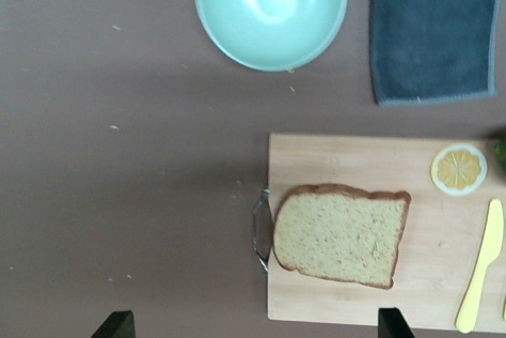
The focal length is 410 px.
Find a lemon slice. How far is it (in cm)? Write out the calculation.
Location: (459, 167)
Edges: (430, 169), (486, 169)
Size in pixels = 486 - 430 = 56 px
True size ≈ 5.8 cm
Depth = focal length × true size / size in pixels = 410 × 5.8 / 56 = 42.5 cm
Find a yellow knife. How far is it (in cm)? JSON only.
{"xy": [492, 237], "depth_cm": 46.3}
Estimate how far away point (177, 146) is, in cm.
47.0
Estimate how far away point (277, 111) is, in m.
0.451
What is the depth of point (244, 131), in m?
0.460
